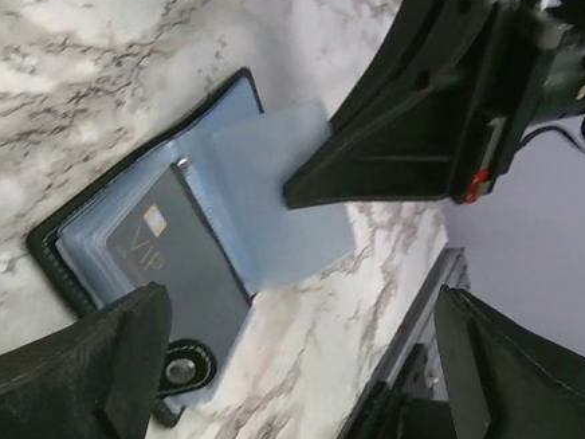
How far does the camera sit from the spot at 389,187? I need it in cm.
It's 25.8cm away.
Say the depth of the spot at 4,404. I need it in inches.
About 2.9in from the camera.
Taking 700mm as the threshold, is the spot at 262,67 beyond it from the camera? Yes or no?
No.
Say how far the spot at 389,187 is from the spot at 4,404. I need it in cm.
They're about 20.9cm apart.
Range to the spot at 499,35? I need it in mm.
204mm from the camera.
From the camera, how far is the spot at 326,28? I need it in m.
Depth: 0.394m.
